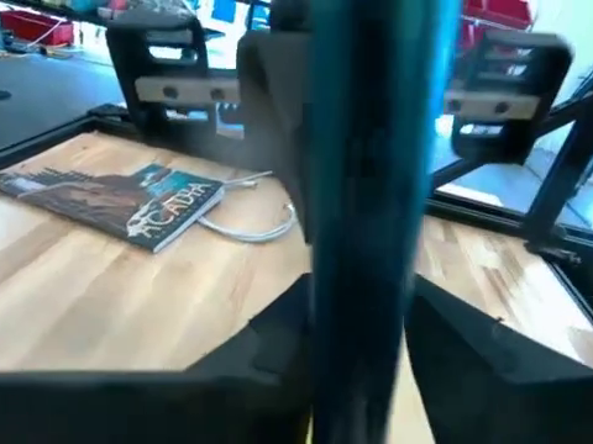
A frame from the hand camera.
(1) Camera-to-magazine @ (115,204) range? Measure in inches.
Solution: Around 18.3 inches.
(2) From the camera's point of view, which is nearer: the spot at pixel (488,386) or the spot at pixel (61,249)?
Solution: The spot at pixel (488,386).
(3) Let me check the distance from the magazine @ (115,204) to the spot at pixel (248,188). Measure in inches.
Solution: Around 7.2 inches.
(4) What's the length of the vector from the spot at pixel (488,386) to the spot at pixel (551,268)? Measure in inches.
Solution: Around 24.4 inches.
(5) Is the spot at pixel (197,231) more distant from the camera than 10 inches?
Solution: Yes.
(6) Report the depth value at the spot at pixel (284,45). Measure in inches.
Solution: Around 5.7 inches.
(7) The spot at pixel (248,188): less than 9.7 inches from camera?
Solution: No.
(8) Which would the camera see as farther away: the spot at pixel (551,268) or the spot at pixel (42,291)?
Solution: The spot at pixel (551,268).
